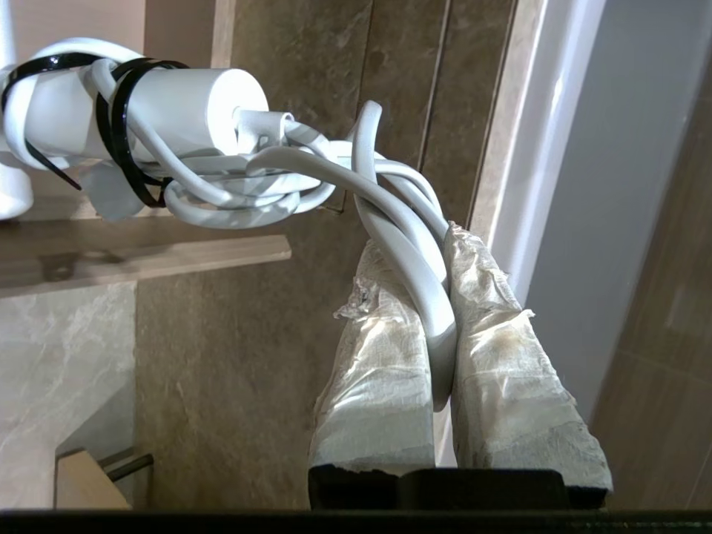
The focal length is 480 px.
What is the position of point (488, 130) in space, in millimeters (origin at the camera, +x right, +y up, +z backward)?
(109, 112, -389)

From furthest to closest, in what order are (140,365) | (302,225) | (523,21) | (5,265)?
(140,365) → (302,225) → (523,21) → (5,265)

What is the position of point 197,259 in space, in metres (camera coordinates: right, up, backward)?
(-0.121, 0.005, -0.380)

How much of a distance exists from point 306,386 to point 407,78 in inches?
14.31

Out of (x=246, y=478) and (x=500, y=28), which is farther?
(x=246, y=478)

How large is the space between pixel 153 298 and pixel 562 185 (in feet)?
2.150

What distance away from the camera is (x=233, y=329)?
0.672 metres

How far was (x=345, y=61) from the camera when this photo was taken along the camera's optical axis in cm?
48.5

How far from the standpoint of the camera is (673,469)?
1.064 meters

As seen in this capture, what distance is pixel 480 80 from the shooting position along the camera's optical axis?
0.387 metres

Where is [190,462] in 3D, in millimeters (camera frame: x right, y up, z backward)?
(-270, -320, -803)

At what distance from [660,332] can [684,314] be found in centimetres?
6.6

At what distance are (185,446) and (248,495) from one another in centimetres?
17.2

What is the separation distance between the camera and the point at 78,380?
2.717 feet

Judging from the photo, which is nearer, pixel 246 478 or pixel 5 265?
pixel 5 265

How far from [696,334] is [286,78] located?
101.9cm

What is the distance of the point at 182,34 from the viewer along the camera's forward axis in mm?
452

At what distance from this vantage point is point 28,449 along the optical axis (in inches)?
31.47

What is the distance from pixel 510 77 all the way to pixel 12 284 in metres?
0.376

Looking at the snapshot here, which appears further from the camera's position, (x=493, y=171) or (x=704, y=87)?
(x=704, y=87)

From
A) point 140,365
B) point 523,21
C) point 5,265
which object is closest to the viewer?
point 5,265

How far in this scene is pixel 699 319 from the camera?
100.2cm

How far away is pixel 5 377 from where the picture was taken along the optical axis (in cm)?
74.6
